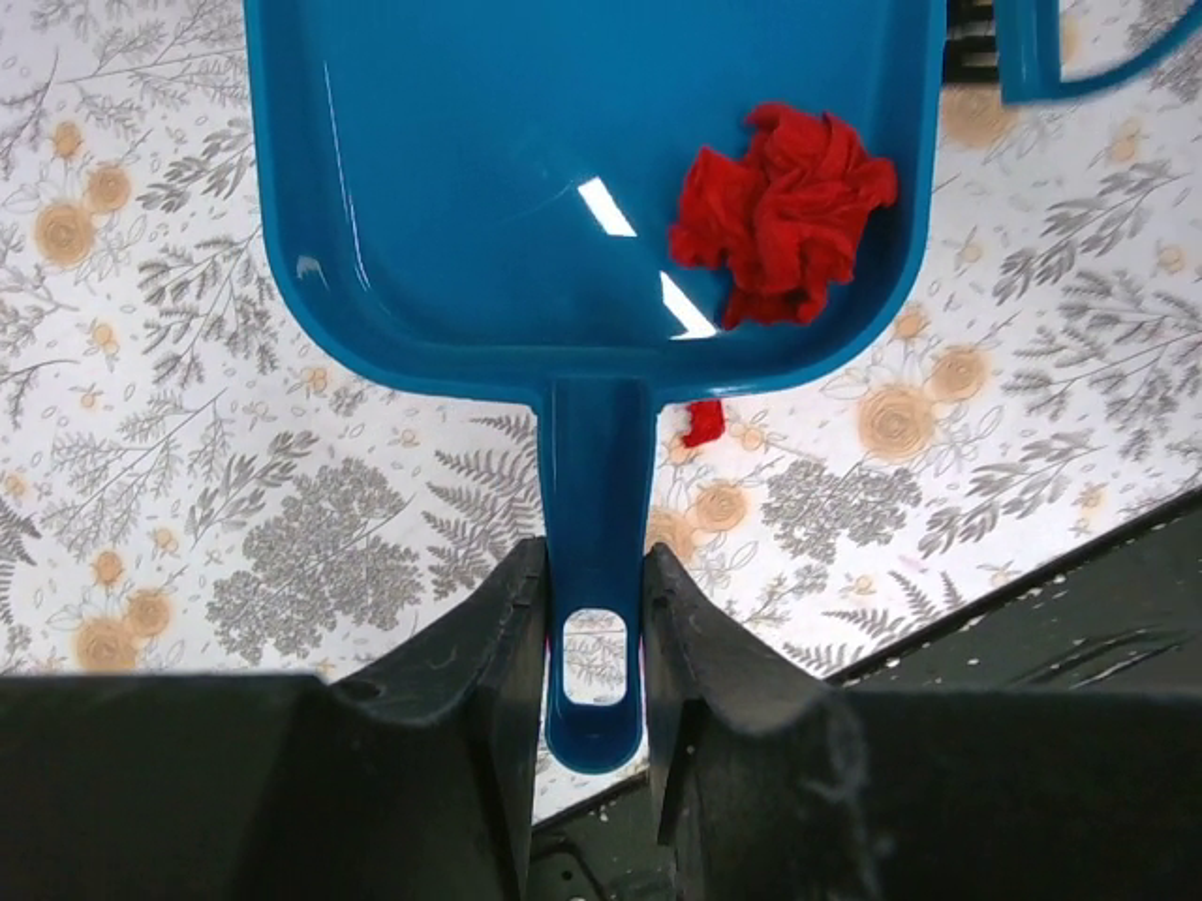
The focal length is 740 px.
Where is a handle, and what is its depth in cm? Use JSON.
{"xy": [594, 421], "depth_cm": 13.3}
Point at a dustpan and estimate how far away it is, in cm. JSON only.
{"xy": [474, 160], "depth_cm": 14.7}
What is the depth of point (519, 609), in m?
0.10
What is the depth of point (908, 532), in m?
0.40
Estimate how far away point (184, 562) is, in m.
0.46
